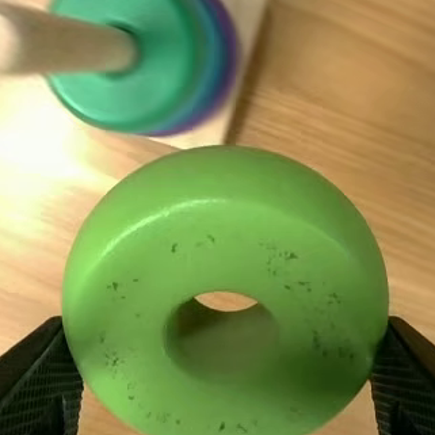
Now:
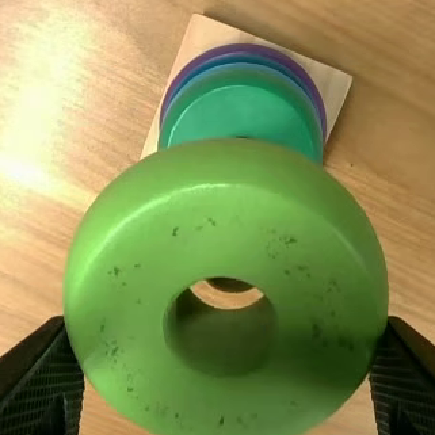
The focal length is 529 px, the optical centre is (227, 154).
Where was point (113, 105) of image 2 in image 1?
hidden
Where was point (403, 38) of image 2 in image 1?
out of view
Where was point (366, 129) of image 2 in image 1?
[291, 54]
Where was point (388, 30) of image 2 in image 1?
out of view
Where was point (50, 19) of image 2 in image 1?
out of view
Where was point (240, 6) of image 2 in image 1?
out of view
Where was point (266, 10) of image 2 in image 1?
out of view
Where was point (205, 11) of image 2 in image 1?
out of view
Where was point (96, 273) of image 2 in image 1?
moved
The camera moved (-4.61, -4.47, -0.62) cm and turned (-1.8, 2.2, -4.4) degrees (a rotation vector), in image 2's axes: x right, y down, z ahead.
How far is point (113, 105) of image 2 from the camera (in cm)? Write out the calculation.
Match in image 1: hidden, so can't triangulate
Depth ≈ 28.0 cm
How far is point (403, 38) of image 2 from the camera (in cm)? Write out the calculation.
Match in image 1: out of view, so can't triangulate
Depth ≈ 26.7 cm
